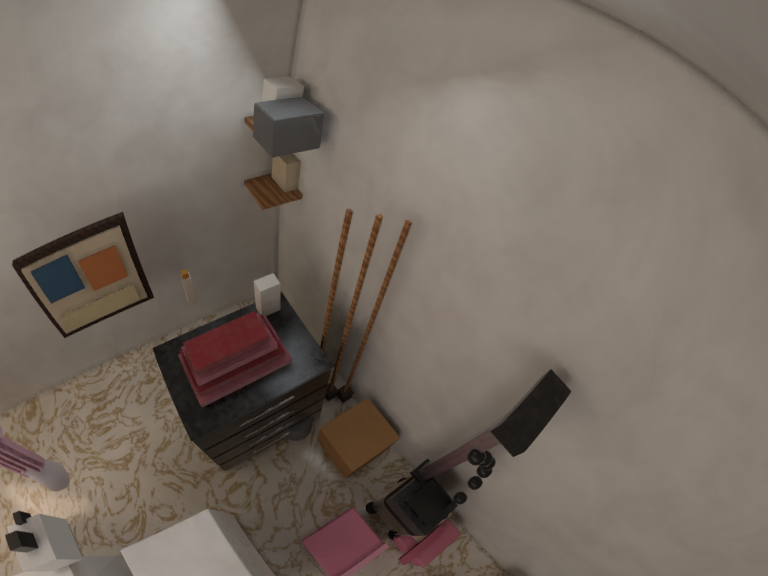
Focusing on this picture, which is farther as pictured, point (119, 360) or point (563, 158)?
point (119, 360)

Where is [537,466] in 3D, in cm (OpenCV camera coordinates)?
(77.7, 90.4, 147.5)

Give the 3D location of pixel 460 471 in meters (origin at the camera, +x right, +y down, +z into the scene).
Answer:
(0.512, 1.229, 2.059)

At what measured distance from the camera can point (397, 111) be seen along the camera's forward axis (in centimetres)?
136.9

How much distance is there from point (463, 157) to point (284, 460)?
2451mm

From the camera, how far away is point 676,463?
85.7 cm

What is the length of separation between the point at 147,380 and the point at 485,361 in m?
2.749

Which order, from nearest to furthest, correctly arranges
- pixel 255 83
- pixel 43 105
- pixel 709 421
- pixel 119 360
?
pixel 709 421, pixel 43 105, pixel 255 83, pixel 119 360

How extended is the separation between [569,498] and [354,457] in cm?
144.5

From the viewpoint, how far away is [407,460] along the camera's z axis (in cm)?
263.7

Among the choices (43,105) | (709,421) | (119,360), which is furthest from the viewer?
(119,360)

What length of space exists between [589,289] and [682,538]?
51.65 inches

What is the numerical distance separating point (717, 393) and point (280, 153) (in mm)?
2135

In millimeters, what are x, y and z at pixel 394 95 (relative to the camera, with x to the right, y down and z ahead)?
(45, -834, 1342)

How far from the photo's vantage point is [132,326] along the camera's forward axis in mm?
2424

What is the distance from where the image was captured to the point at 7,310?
1.382 m

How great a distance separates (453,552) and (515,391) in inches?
71.61

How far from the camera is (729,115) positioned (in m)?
0.473

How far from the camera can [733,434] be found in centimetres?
65.5

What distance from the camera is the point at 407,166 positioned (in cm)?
145.9

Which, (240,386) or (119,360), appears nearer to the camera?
(240,386)

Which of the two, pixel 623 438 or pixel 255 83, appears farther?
pixel 255 83

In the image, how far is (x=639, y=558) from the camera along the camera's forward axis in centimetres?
104.4
